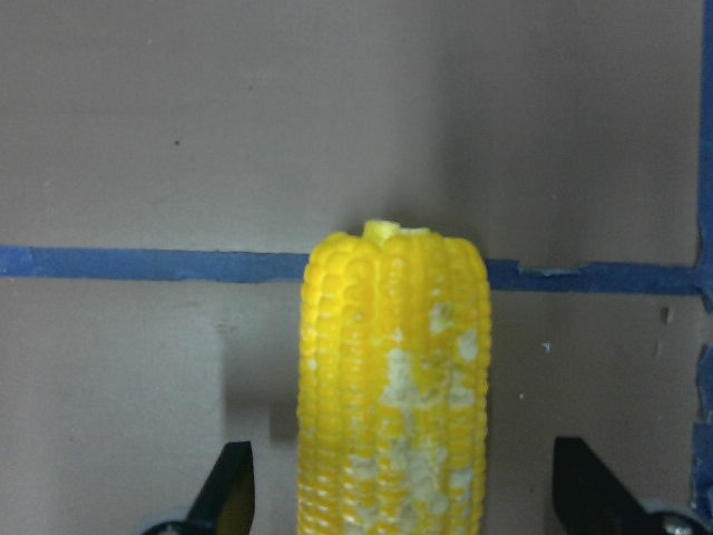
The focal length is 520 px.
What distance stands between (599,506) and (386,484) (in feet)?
0.16

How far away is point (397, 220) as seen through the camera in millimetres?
166

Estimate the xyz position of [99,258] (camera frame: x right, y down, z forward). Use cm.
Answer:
(-8.4, -0.4, 16.7)

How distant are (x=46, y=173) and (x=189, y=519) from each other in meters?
0.12

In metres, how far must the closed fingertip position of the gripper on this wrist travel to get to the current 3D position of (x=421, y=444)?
0.04

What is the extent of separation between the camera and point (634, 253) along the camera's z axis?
0.17m

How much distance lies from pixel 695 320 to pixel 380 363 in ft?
0.36

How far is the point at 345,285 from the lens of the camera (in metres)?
0.13

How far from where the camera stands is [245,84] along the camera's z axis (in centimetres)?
16.5

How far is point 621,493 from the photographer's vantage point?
11.5cm

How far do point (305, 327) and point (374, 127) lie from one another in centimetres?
7.1

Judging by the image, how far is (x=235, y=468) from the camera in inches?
5.13

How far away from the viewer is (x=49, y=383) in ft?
0.56

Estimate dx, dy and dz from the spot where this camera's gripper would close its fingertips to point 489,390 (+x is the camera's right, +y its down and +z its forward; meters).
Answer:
(0.030, -0.018, 0.007)

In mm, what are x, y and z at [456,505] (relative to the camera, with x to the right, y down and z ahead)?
(25, 60, 131)

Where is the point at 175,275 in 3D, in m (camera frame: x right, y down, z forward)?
(-0.059, 0.002, 0.167)

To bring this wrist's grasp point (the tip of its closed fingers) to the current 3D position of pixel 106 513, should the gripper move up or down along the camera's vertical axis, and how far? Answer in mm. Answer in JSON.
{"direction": "down", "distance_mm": 23}

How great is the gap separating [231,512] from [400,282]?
6.8cm

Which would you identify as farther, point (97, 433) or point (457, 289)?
point (97, 433)

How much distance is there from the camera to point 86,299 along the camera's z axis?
0.551 feet

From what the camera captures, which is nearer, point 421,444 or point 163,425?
point 421,444

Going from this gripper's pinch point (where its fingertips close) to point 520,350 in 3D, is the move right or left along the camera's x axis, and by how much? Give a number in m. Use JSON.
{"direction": "right", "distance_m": 0.040}

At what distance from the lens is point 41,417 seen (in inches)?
6.68

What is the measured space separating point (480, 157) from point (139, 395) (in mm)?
134

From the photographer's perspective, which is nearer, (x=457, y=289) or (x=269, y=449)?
(x=457, y=289)
